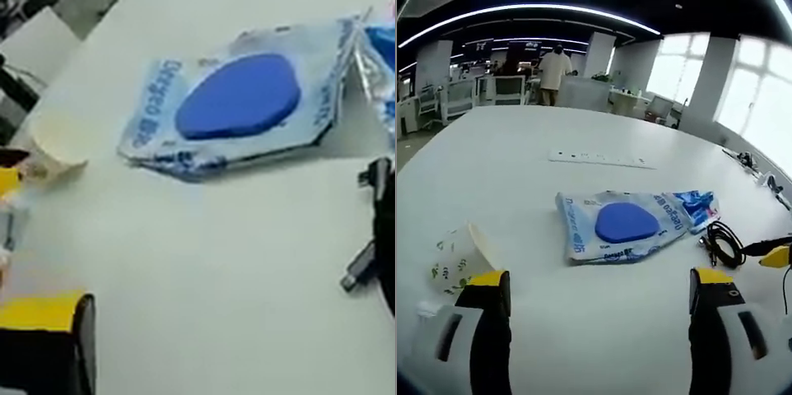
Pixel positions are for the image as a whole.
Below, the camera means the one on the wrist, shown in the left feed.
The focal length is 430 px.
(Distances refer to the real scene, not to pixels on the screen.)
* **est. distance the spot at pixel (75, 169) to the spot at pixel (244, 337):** 30.9 centimetres
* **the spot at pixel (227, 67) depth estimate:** 32.5 centimetres
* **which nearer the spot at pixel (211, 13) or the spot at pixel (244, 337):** the spot at pixel (244, 337)
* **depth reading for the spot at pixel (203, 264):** 24.8 centimetres
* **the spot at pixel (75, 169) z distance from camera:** 45.3 centimetres
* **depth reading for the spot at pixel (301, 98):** 25.5 centimetres
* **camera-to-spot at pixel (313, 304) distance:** 18.7 centimetres
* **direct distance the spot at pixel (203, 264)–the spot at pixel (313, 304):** 7.8 centimetres
